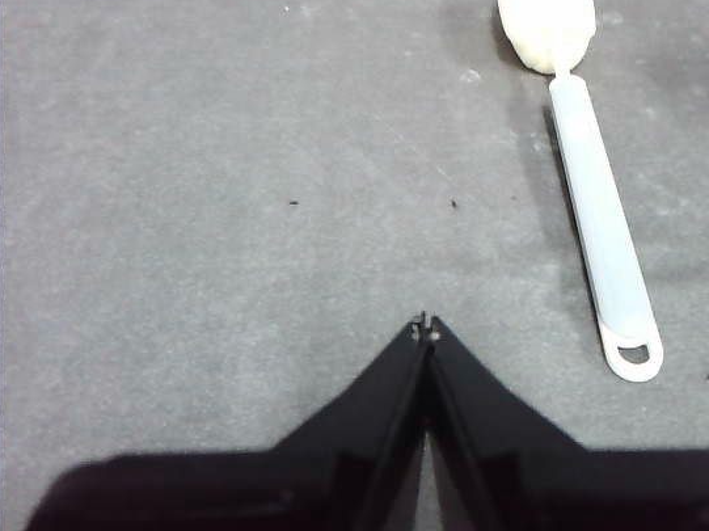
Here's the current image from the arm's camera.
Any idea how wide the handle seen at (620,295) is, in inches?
0.7in
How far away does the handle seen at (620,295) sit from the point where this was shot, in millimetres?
219mm
